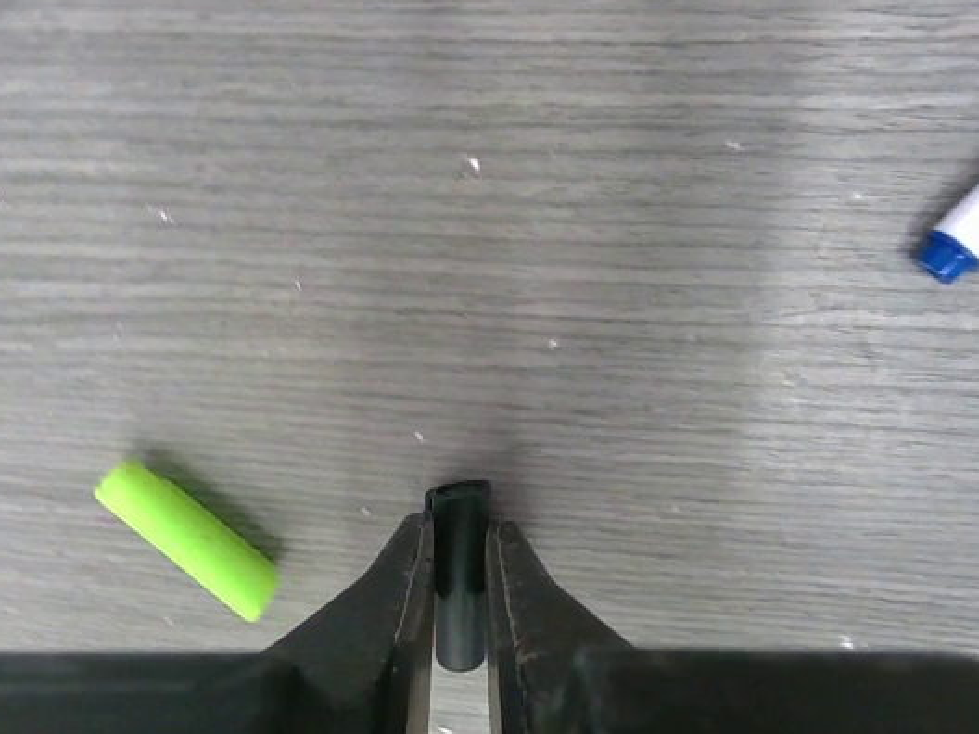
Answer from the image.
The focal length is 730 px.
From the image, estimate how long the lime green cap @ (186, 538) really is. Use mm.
Looks like 43 mm.
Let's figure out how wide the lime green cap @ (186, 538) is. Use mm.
Somewhere near 13 mm.
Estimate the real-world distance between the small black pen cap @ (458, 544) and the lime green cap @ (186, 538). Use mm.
approx 57 mm
